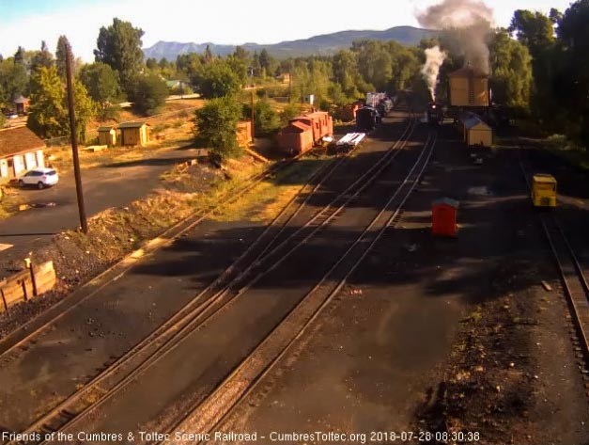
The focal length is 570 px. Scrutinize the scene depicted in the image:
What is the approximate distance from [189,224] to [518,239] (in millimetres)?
12796

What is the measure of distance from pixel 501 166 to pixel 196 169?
59.9 ft

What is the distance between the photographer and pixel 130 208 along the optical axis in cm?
2458

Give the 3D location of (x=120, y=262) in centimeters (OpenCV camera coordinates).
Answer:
(-585, 133, 1923)

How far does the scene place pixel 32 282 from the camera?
653 inches

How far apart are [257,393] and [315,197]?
57.2 feet

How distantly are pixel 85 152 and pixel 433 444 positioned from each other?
1534 inches

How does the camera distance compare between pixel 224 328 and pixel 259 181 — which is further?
pixel 259 181

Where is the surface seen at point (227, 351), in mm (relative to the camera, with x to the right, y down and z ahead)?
(-1546, 2983, 13242)

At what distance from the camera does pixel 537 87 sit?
39531 mm

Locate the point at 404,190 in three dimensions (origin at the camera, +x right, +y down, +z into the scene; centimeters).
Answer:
(556, -162, 2892)

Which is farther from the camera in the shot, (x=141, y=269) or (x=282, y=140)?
(x=282, y=140)

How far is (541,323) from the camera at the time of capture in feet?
45.4

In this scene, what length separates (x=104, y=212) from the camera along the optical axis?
78.4 feet

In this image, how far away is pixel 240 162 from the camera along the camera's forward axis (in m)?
36.8

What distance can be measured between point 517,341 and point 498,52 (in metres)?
59.1

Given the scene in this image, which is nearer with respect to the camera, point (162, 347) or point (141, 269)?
point (162, 347)

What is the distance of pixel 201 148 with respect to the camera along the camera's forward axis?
3934cm

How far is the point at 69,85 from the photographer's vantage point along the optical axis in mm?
19250

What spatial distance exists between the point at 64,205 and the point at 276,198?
32.3 feet

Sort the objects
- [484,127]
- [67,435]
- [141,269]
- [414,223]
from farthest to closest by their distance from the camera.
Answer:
[484,127] → [414,223] → [141,269] → [67,435]

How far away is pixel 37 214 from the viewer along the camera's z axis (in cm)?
2428

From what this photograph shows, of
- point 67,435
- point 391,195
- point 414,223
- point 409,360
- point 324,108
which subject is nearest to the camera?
point 67,435
